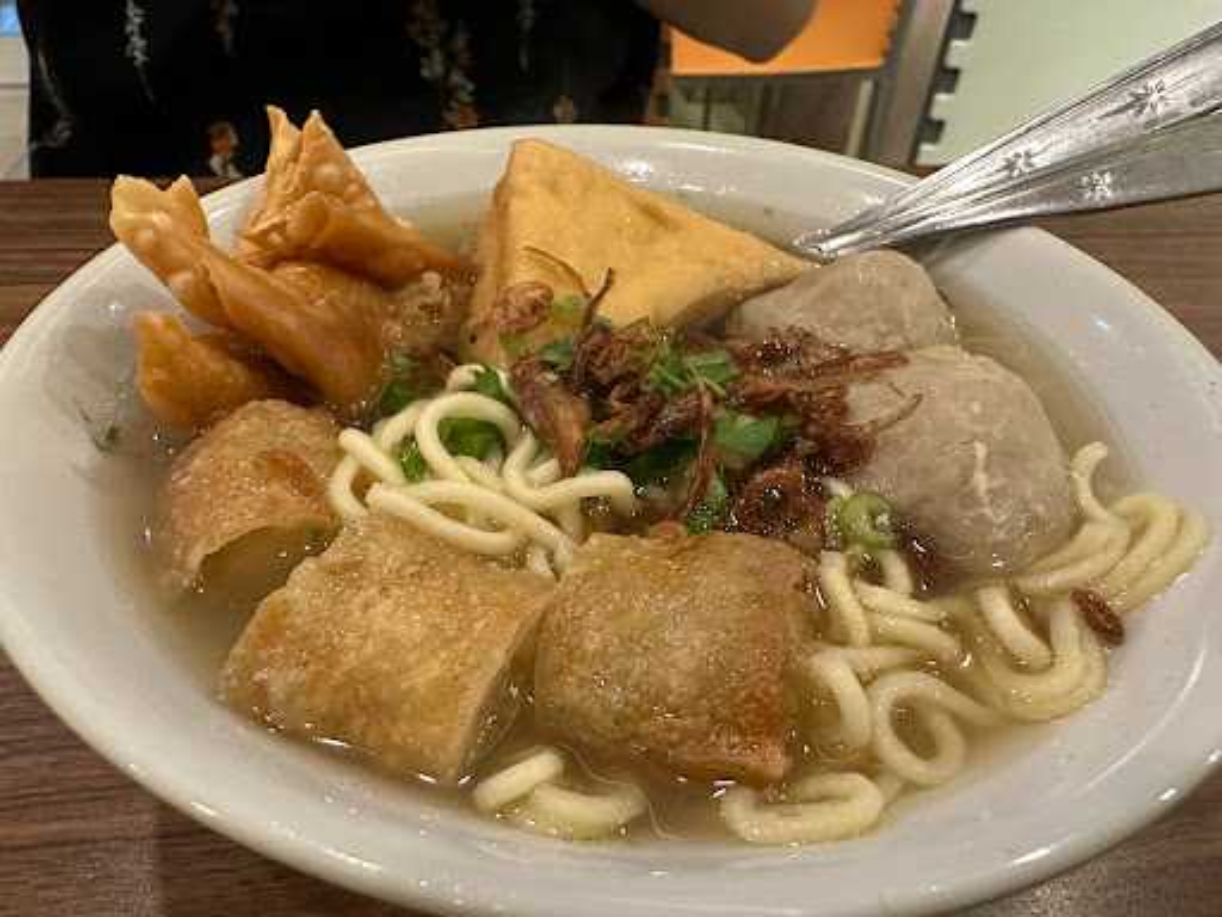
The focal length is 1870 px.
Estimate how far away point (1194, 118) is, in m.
0.331
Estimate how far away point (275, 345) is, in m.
0.305
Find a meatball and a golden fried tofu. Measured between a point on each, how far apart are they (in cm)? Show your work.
Meatball: at (855, 306), depth ~ 32.4 cm
Golden fried tofu: at (614, 235), depth ~ 33.5 cm
Offset in the image plane ~ 4.4 cm
Depth offset = 33.5 - 32.4 = 1.1 cm
Distance = sqrt(offset in the image plane**2 + depth offset**2) = sqrt(4.4**2 + 1.1**2) = 4.5 cm
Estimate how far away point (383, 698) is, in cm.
25.4
